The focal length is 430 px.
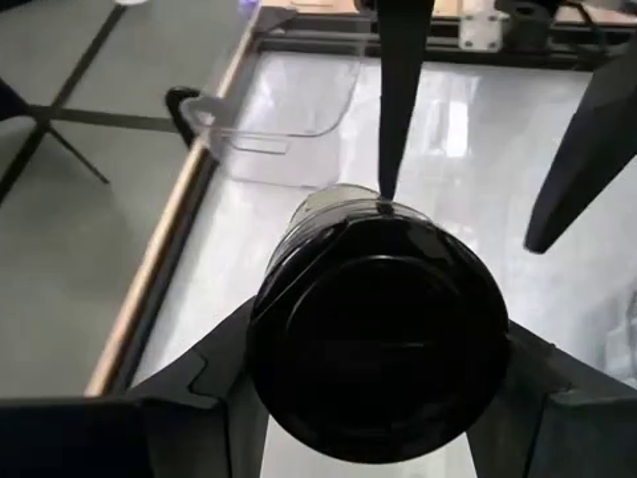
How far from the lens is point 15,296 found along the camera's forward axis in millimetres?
1468

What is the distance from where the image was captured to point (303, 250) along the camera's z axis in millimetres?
70

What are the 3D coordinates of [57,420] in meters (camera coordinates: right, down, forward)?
(-0.021, 0.014, 0.034)

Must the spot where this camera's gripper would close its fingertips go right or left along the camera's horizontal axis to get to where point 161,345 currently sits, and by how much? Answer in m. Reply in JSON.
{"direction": "left", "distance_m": 0.171}

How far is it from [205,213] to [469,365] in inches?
18.21

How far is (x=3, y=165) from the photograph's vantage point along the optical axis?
176.2cm

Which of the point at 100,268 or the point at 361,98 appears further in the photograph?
the point at 100,268

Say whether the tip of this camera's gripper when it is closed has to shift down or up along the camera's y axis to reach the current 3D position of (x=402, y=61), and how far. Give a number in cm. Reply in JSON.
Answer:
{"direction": "up", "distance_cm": 7.4}

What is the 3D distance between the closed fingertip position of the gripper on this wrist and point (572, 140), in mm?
89

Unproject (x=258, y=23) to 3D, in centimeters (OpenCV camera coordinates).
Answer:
(-9.0, -32.1, 63.9)

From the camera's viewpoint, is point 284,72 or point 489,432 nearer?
point 489,432

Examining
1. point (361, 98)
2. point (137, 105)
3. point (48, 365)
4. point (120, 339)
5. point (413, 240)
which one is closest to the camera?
point (413, 240)

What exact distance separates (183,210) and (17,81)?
2112 millimetres

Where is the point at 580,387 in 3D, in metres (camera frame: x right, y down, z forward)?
(0.038, 0.022, 0.062)

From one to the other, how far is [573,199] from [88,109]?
214.2 cm

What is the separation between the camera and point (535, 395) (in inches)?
2.51

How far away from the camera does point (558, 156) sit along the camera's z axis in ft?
0.447

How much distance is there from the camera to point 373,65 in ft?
1.956

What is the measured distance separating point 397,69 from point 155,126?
184.3cm

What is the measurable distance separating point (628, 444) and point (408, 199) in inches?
17.72

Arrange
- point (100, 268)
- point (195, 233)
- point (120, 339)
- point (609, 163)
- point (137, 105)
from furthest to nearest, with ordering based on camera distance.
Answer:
1. point (137, 105)
2. point (100, 268)
3. point (195, 233)
4. point (120, 339)
5. point (609, 163)

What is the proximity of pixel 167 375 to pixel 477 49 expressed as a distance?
2.007 ft

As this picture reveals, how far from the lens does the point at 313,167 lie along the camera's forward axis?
51.5cm

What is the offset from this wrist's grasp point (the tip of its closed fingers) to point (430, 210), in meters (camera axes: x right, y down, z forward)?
(0.114, -0.052, 0.368)

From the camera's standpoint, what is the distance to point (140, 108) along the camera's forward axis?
1.850 meters

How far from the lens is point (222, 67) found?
1.983ft
